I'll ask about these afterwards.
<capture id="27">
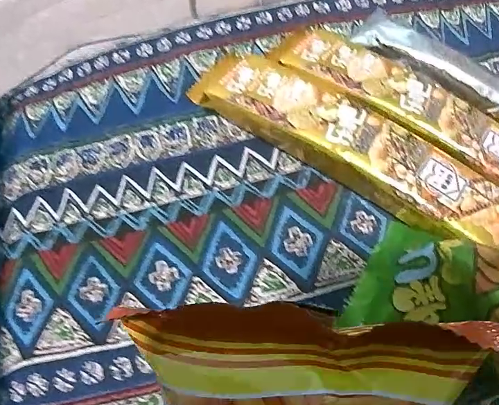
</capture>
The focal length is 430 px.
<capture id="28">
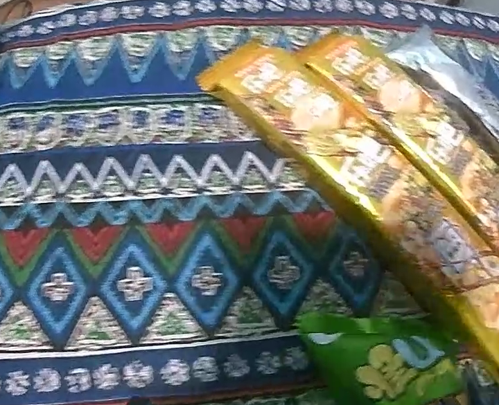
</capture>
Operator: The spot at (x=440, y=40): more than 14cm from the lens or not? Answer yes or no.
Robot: Yes
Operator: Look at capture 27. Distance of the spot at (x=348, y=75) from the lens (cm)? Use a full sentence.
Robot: The depth at the spot at (x=348, y=75) is 22.8cm.
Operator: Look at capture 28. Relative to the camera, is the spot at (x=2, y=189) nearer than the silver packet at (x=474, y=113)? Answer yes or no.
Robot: Yes
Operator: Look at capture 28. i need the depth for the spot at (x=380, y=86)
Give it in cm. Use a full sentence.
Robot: The photo places the spot at (x=380, y=86) at a depth of 20.7cm.
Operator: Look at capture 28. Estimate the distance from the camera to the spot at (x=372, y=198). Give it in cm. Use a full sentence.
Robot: Measured from the camera, the spot at (x=372, y=198) is 18.1cm away.
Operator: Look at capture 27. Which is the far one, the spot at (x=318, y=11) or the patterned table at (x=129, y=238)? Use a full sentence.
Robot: Between the patterned table at (x=129, y=238) and the spot at (x=318, y=11), the one that lies farther from the camera is the spot at (x=318, y=11).
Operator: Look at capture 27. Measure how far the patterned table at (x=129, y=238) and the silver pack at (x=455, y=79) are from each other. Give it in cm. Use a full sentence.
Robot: The actual distance between the patterned table at (x=129, y=238) and the silver pack at (x=455, y=79) is close to 21.2cm.
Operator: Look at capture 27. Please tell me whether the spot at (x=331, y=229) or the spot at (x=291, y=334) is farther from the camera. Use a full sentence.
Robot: Of the spot at (x=331, y=229) and the spot at (x=291, y=334), the camera is farther from the spot at (x=331, y=229).
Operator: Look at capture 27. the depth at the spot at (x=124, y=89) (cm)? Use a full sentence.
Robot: The depth of the spot at (x=124, y=89) is 27.0cm.
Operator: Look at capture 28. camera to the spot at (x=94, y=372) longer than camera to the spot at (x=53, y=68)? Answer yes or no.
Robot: No
